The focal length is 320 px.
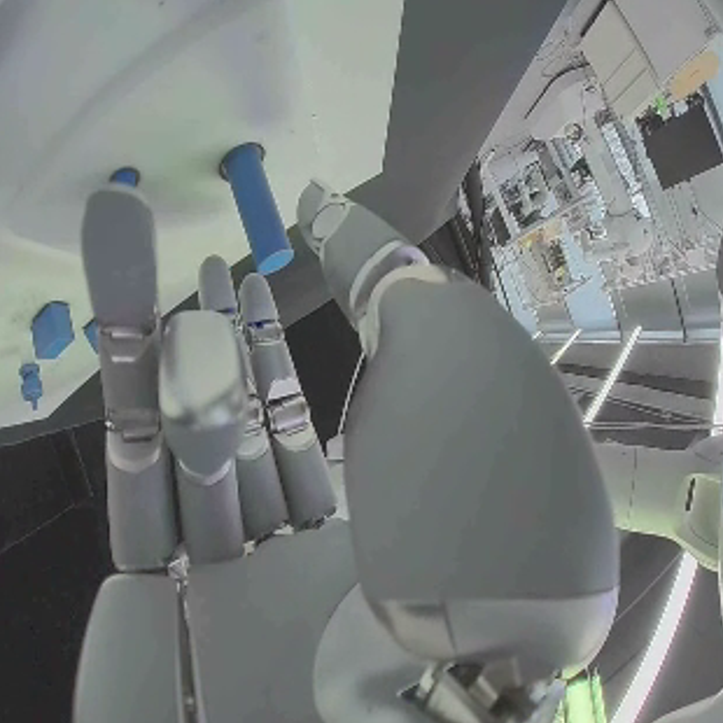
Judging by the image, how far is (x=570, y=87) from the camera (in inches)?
77.02

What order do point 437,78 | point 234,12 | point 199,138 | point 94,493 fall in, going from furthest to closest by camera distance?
1. point 94,493
2. point 437,78
3. point 199,138
4. point 234,12

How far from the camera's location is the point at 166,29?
56mm

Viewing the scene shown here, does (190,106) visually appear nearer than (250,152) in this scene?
Yes

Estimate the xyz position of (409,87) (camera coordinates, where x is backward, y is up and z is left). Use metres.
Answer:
(-0.152, 0.124, -0.028)

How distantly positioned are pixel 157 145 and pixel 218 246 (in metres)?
0.097

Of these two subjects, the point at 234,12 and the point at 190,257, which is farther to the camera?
the point at 190,257

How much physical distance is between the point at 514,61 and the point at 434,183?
0.543 feet

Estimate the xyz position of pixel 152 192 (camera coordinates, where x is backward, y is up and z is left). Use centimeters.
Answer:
(-10.6, 5.5, 8.6)

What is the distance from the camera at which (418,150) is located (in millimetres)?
234

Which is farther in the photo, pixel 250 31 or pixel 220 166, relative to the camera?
pixel 220 166

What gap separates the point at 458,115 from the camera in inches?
8.37

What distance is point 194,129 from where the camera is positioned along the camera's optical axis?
0.094m

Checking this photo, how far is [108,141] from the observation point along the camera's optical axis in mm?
72

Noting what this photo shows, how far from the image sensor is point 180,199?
0.122 meters

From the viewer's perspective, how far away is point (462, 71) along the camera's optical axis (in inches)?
6.26

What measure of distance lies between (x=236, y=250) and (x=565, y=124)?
3225mm

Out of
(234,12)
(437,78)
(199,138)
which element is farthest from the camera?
(437,78)

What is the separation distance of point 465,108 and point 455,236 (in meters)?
0.523

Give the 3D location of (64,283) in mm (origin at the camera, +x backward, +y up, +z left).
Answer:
(-110, 28, 145)

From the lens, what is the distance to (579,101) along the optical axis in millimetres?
2020

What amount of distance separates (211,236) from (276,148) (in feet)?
0.206

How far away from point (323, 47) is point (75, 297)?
156mm
